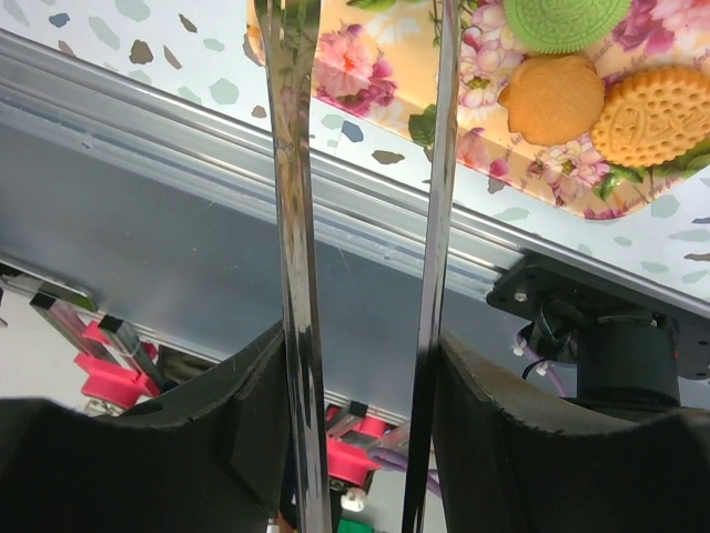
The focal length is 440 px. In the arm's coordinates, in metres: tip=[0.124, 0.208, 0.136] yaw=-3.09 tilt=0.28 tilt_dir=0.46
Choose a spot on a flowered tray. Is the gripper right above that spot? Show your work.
Flowered tray: at (375, 66)
Going straight down, the gripper lands at: (359, 325)
Offset right in the image ~ -0.027 m, ignoring height (the point only appears right of the landing spot because of the viewpoint)
Offset up in the image ~ 0.013 m
Image right, in the arm's axes = (cos(yaw), sin(yaw)) = (cos(-3.09), sin(-3.09)) = (-0.999, -0.052)
Image up, in the arm's axes = (-sin(yaw), cos(yaw)) = (0.052, -0.999)
Move = offset right * image right + offset up * image up = -0.027 * (-0.999, -0.052) + 0.013 * (0.052, -0.999) = (0.028, -0.012) m
Target = tip + move = (0.124, 0.208) + (0.028, -0.012) = (0.152, 0.196) m
Length of the move = sqrt(0.028**2 + (-0.012)**2) = 0.030 m
Lined up (within 0.02 m)? 0.030 >= 0.02, so no
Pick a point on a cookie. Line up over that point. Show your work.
Cookie: at (655, 119)
Going straight down, the gripper lands at: (359, 325)
Offset right in the image ~ 0.099 m
Offset up in the image ~ 0.018 m
Image right, in the arm's axes = (cos(yaw), sin(yaw)) = (cos(-3.09), sin(-3.09)) = (-0.999, -0.052)
Image up, in the arm's axes = (-sin(yaw), cos(yaw)) = (0.052, -0.999)
Move = offset right * image right + offset up * image up = 0.099 * (-0.999, -0.052) + 0.018 * (0.052, -0.999) = (-0.098, -0.023) m
Target = tip + move = (0.124, 0.208) + (-0.098, -0.023) = (0.026, 0.185) m
Length of the move = sqrt((-0.098)**2 + (-0.023)**2) = 0.101 m
Lined up to begin with (within 0.02 m)? 0.101 >= 0.02, so no
